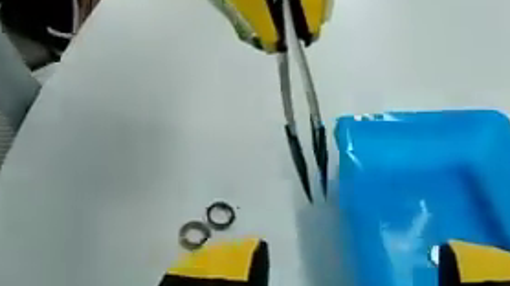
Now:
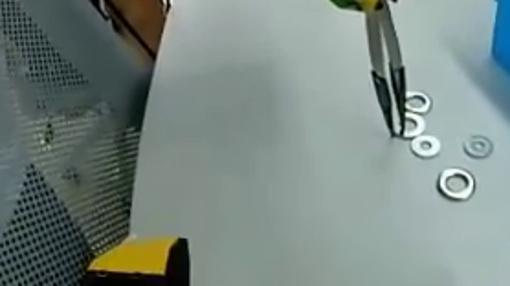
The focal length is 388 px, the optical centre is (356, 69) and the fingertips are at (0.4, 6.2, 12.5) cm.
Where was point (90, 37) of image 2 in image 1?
out of view
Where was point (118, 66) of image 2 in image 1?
[7, 81]
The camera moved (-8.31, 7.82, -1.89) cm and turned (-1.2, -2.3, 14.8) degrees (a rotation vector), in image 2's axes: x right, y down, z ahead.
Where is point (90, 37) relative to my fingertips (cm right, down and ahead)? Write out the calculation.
Match in image 1: out of view, so can't triangulate
Depth by eye ≈ 22.9 cm
Right of the camera ≈ -18.9 cm
Down from the camera ≈ -2.3 cm
Offset = (right, down, depth) - fingertips = (-18.9, -2.3, 22.9) - (0.4, 6.2, 12.5) = (-19.3, -8.5, 10.4) cm
Is that point where the fingertips would close? no
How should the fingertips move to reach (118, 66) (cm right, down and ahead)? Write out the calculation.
Match in image 1: (7, 81)
Lens distortion: too large to triangulate
Depth by eye ≈ 24.9 cm
Right of the camera ≈ -17.6 cm
Down from the camera ≈ -0.2 cm
Offset = (right, down, depth) - fingertips = (-17.6, -0.2, 24.9) - (0.4, 6.2, 12.5) = (-18.0, -6.4, 12.4) cm
Is that point where the fingertips would close? no
